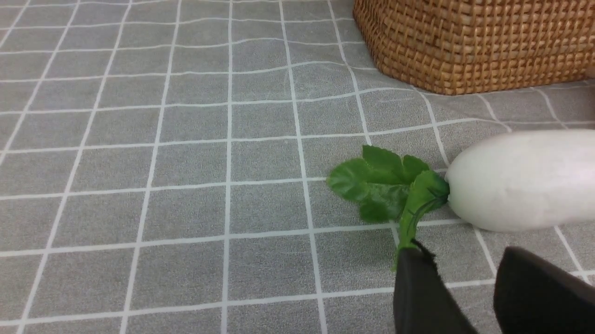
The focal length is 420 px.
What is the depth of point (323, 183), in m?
0.271
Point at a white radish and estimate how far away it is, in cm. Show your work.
Pixel: (521, 176)
Edge pixels: (519, 132), (523, 230)
Size in the image = sqrt((523 - 519)**2 + (230 - 132)**2) = 98 px
Actual size ~ 5.3 cm
Distance = focal length * actual size / size in the image = 420 * 5.3 / 98 = 22.7 cm
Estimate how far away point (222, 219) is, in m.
0.251
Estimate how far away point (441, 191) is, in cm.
23.4
